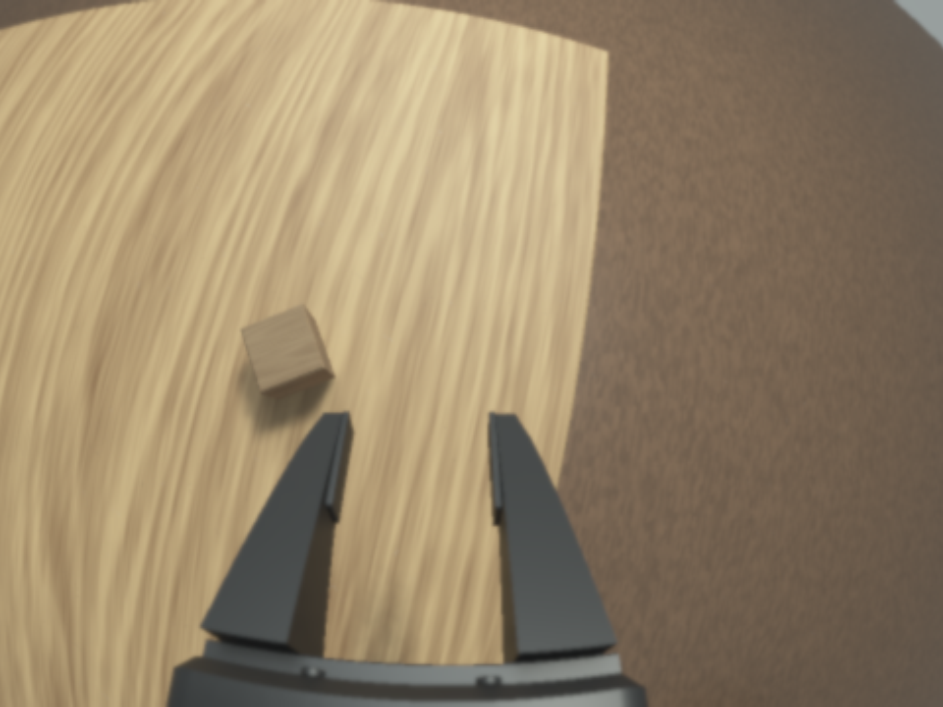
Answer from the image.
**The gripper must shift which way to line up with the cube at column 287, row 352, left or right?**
left

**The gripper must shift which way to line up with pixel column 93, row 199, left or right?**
left

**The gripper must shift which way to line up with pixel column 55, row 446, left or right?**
left

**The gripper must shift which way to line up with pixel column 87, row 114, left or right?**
left

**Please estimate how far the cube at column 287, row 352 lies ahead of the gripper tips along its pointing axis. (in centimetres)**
8.1 centimetres

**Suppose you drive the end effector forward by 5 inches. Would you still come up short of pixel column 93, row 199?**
yep

